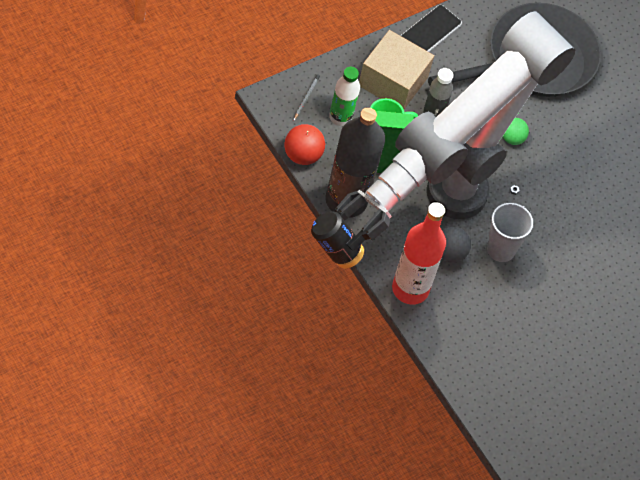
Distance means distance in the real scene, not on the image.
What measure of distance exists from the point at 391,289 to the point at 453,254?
0.466ft

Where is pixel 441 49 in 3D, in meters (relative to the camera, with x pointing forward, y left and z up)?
(4.565, -0.261, 0.409)

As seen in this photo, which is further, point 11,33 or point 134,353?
point 11,33

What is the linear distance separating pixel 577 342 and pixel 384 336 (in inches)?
36.64

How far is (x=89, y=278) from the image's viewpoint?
5.076 metres

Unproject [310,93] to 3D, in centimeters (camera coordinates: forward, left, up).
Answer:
(445.8, 2.0, 30.7)

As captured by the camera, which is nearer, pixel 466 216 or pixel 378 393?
pixel 466 216

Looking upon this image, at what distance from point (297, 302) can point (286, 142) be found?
2.806 feet

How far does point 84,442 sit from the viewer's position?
4858mm

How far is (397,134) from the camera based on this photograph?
13.972 ft

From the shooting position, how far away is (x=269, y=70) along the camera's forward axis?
5.450 metres

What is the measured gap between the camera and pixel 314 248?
5.196 metres

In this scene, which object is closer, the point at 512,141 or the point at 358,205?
the point at 358,205

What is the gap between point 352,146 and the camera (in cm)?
411.6

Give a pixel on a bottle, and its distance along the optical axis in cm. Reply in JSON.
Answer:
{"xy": [345, 97], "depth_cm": 434.2}

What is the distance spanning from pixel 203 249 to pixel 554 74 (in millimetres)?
1351

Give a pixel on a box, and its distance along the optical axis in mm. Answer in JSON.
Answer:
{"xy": [396, 69], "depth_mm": 4421}

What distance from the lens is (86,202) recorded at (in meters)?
5.182

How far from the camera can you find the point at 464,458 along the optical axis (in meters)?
4.957
